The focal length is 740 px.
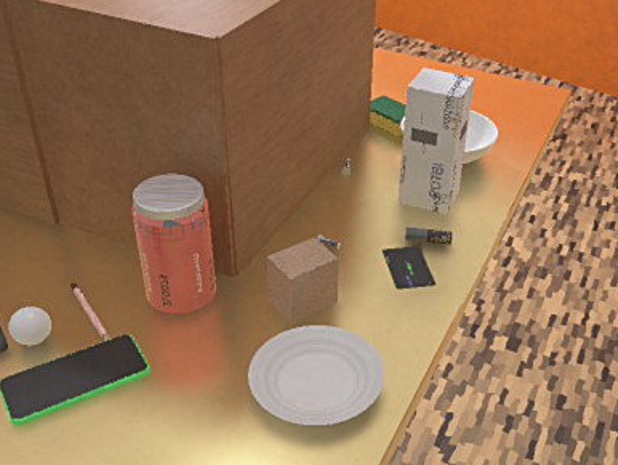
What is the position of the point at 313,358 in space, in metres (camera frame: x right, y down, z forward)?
(0.005, 0.143, 0.846)

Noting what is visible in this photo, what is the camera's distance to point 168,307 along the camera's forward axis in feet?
2.958

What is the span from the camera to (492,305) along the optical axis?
2.319m

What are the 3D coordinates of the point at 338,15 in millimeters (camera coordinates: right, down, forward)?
(43, -304, 1050)

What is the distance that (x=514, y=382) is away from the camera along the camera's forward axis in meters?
2.052

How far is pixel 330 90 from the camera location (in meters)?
1.095

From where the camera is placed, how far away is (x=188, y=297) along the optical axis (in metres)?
0.896

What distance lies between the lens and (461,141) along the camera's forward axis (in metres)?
1.059

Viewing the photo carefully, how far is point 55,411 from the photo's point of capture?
0.793m

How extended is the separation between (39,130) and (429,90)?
50.5 centimetres

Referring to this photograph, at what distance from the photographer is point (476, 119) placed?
1.254m

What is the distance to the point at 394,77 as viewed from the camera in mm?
1478

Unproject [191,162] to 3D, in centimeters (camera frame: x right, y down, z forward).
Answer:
(-13.6, -8.2, 89.4)
